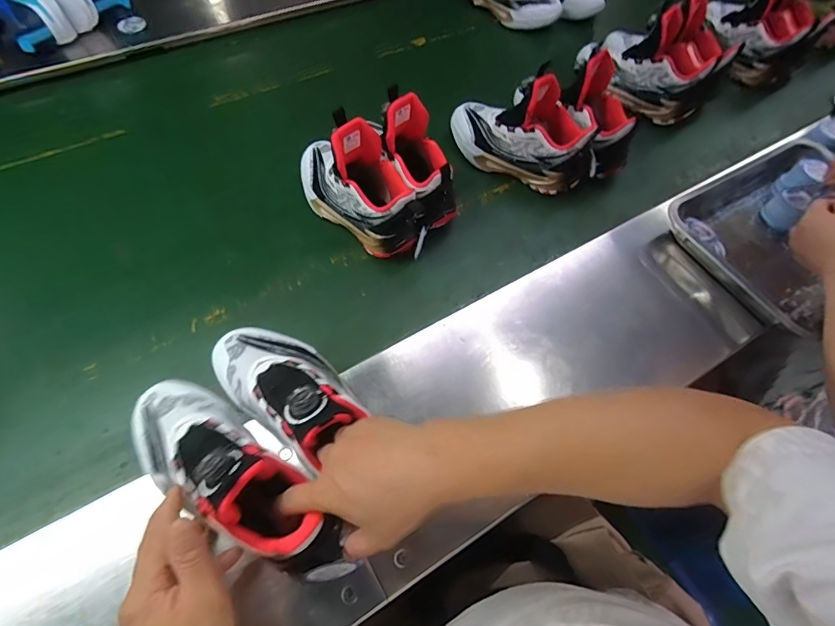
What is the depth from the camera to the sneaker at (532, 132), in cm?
70.4
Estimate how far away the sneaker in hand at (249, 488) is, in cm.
41.4
